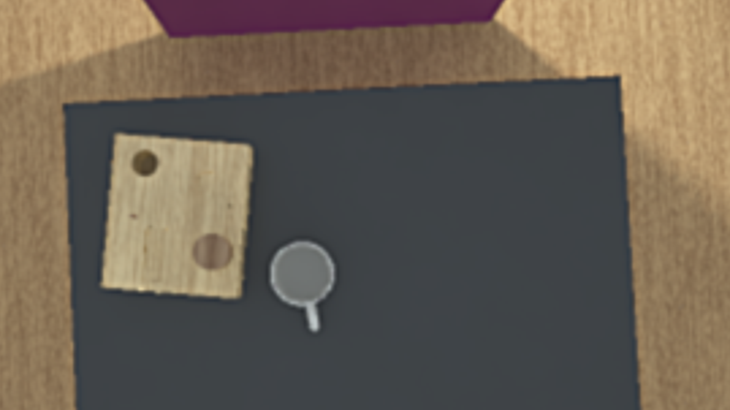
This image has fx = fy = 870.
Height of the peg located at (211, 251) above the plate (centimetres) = 4.6 cm
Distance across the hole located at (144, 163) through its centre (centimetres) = 3.6 cm
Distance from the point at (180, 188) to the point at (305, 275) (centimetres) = 20.7 cm
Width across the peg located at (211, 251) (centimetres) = 4.7 cm
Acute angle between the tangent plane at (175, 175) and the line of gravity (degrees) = 90°
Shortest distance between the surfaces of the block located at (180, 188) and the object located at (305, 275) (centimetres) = 4.6 cm
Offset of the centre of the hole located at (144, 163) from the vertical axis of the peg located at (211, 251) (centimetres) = 15.2 cm
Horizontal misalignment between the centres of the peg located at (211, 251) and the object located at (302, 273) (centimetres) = 11.9 cm
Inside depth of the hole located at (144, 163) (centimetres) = 5.6 cm
